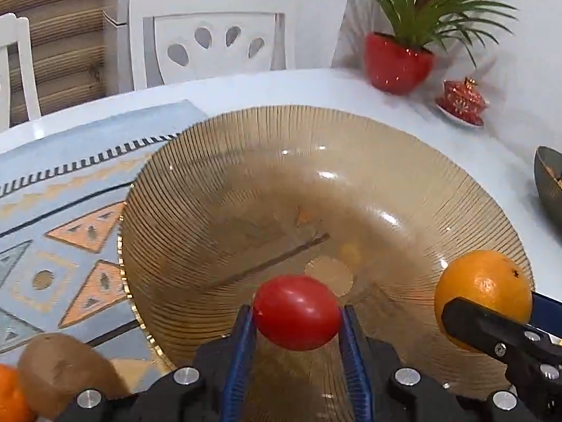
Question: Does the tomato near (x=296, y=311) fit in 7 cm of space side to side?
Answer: yes

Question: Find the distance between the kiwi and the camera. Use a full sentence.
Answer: The range from the camera to the kiwi is 11.7 cm.

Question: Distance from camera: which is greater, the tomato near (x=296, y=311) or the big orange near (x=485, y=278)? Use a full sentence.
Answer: Between the tomato near (x=296, y=311) and the big orange near (x=485, y=278), the more distant from the lens is the big orange.

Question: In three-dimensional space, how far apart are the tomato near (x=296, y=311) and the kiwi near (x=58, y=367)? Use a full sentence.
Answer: The real-world distance between the tomato near (x=296, y=311) and the kiwi near (x=58, y=367) is approximately 12.1 cm.

